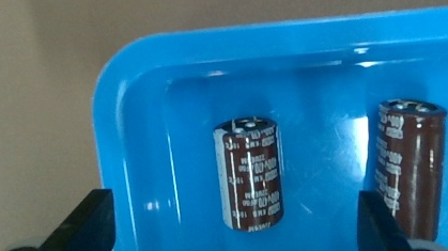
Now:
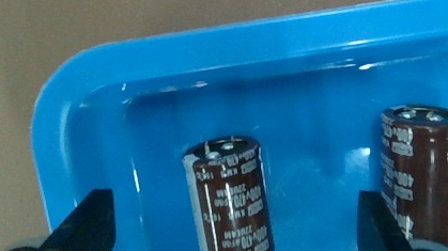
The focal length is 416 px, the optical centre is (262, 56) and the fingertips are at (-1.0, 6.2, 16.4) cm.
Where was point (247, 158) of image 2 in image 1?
[267, 134]
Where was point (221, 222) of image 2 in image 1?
[243, 185]
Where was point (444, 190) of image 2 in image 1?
[426, 168]
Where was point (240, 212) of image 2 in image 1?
[258, 177]
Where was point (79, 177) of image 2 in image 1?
[129, 140]
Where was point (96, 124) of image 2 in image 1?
[145, 99]
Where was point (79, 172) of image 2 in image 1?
[129, 136]
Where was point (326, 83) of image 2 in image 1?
[335, 76]
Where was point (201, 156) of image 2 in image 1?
[229, 130]
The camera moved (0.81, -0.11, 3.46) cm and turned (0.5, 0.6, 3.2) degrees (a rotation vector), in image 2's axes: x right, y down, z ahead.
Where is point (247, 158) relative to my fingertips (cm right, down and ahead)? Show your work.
Match in image 1: (267, 134)
Lens distortion: small
Corrected for the turn = (267, 134) rotated by (-0.5, -0.6, -3.2) degrees = (267, 137)
Shift in y = 137 − 158 = -21 px
Pixels from centre = 137 − 56 = 81 px
Depth = (focal length × move down − pixels from centre × move ahead) / shift = (416 × (-0.11) − 81 × 3.46) / (-21) = (-45.76 − 280.26) / (-21) = -326.02 / (-21) = 15.5 cm
Right of the camera = (x − centre x) × depth / focal length = (247 − 262) × 15.5 / 416 = -0.6 cm
Down from the camera = (y − centre y) × depth / focal length = (158 − 56) × 15.5 / 416 = 3.8 cm
From the fingertips = (right, down, depth) − fingertips = (-0.6, 3.8, 15.5) − (-1.0, 6.2, 16.4) = (0.4, -2.4, -0.9) cm
Between the fingers? no
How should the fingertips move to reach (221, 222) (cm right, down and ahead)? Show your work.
Match in image 1: (243, 185)
Lens distortion: small
Corrected for the turn = (243, 185) rotated by (-0.5, -0.6, -3.2) degrees = (246, 190)
Shift in y = 190 − 222 = -32 px
Pixels from centre = 190 − 56 = 134 px
Depth = (focal length × move down − pixels from centre × move ahead) / shift = (416 × (-0.11) − 134 × 3.46) / (-32) = (-45.76 − 463.64) / (-32) = -509.4 / (-32) = 15.9 cm
Right of the camera = (x − centre x) × depth / focal length = (221 − 262) × 15.9 / 416 = -1.6 cm
Down from the camera = (y − centre y) × depth / focal length = (222 − 56) × 15.9 / 416 = 6.3 cm
From the fingertips = (right, down, depth) − fingertips = (-1.6, 6.3, 15.9) − (-1.0, 6.2, 16.4) = (-0.6, 0.1, -0.5) cm
Between the fingers? yes
